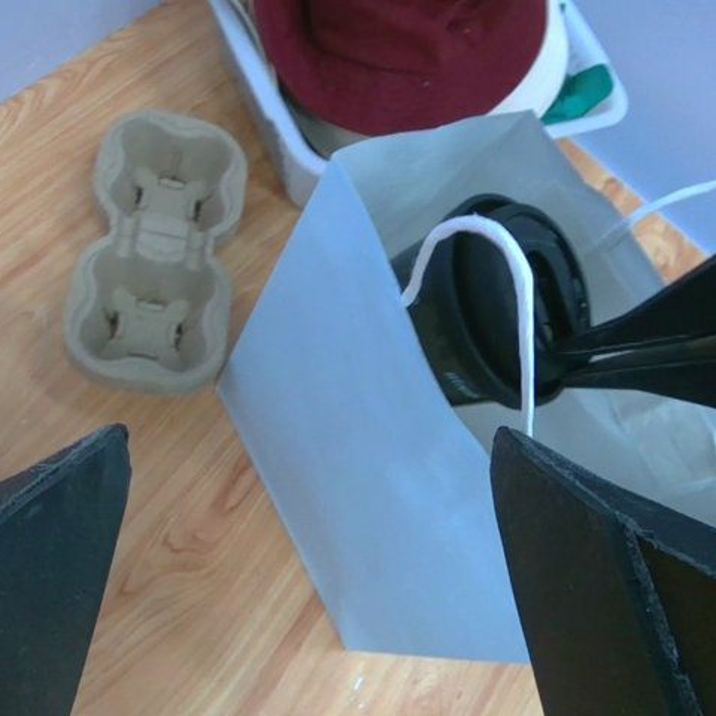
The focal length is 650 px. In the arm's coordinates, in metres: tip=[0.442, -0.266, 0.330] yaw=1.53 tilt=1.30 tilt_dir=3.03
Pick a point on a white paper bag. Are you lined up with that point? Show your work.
White paper bag: pixel (366, 454)
Going straight down, the gripper lands at: (187, 573)
Error right in the image ≈ 0.062 m
Error up in the image ≈ 0.040 m
Image right, in the arm's axes = (cos(yaw), sin(yaw)) = (cos(1.53), sin(1.53)) = (0.041, 0.999)
Image up, in the arm's axes = (-sin(yaw), cos(yaw)) = (-0.999, 0.041)
Move = error right · image right + error up · image up = 0.062 · (0.041, 0.999) + 0.040 · (-0.999, 0.041) = (-0.037, 0.064) m
New position = tip + move = (0.442, -0.266) + (-0.037, 0.064) = (0.405, -0.202) m
Distance to move = √((-0.037)² + 0.064²) = 0.074 m
Lined up (within 0.02 m)? 0.074 ≥ 0.02, so no
